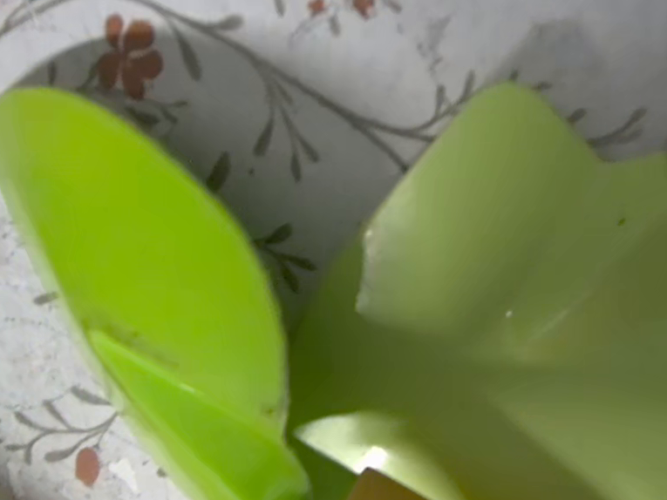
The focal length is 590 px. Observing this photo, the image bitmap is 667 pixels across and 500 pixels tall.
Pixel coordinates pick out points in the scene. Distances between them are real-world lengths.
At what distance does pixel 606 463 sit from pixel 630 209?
0.045m

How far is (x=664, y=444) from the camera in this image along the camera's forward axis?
0.300 feet

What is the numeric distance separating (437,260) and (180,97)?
64mm

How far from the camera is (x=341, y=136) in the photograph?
120mm

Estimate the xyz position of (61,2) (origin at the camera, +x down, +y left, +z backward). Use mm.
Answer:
(-47, 53, -145)

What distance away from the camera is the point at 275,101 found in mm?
126

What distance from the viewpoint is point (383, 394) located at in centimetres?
11.9

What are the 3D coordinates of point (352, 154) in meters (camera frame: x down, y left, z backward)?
(-0.017, -0.005, -0.120)

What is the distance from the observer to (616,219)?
0.297 ft

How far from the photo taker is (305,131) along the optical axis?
0.124 metres

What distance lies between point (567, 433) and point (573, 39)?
0.219ft

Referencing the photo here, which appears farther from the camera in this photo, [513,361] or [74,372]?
[74,372]

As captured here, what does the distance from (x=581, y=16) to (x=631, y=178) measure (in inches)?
1.10

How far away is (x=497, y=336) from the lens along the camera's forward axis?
10.7cm

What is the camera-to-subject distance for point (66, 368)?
0.538 feet

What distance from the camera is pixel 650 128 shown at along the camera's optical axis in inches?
3.69

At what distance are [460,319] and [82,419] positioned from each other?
0.346ft

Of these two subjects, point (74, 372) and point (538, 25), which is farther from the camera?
point (74, 372)

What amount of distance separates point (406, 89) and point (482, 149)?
0.070ft

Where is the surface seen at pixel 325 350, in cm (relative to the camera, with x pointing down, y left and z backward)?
(2.0, 0.0, -12.3)
